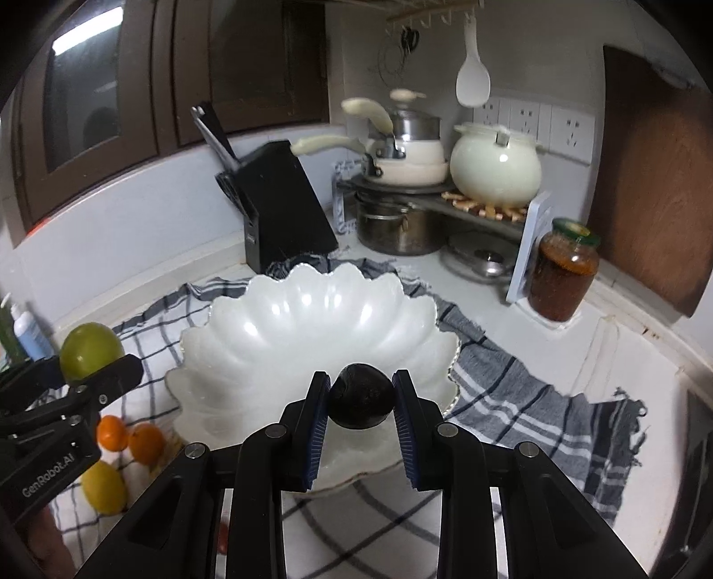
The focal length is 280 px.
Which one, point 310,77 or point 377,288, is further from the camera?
point 310,77

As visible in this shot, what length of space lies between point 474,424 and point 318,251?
1.332ft

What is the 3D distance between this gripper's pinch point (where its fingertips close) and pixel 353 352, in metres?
0.19

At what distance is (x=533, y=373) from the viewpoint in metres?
0.29

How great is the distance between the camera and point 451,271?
1.571 feet

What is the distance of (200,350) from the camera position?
269 millimetres

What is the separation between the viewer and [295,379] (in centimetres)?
29.1

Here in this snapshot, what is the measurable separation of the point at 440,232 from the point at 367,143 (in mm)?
221

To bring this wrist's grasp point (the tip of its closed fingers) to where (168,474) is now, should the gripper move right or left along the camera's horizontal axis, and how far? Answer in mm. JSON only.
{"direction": "left", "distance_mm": 52}

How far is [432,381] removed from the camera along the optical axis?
24.5 centimetres

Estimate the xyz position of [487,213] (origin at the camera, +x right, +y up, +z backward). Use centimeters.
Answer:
(18.7, 13.7, -35.8)

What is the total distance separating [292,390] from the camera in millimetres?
279

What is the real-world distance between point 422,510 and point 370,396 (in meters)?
0.16

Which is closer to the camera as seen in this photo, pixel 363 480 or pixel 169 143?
pixel 363 480

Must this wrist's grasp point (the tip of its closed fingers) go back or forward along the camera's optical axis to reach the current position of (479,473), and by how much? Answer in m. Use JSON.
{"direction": "back", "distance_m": 0.075}

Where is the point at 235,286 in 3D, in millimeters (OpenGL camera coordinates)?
(-212, 34, -431)

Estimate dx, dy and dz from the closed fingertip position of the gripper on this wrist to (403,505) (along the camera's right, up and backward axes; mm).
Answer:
(35, -131, -55)

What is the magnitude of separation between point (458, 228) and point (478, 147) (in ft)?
0.65

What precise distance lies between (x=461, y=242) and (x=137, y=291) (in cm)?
61.8

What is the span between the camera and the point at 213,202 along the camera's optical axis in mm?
448

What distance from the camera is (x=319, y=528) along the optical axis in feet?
0.55

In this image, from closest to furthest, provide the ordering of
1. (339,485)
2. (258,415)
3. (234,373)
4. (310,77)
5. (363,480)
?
1. (339,485)
2. (363,480)
3. (258,415)
4. (234,373)
5. (310,77)

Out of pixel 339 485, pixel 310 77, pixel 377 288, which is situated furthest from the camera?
pixel 310 77

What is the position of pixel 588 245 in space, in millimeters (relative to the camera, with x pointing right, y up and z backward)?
(311, 83, -272)

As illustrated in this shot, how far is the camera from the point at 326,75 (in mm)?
481

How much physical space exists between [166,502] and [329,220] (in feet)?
1.95

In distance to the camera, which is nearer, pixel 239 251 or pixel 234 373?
pixel 234 373
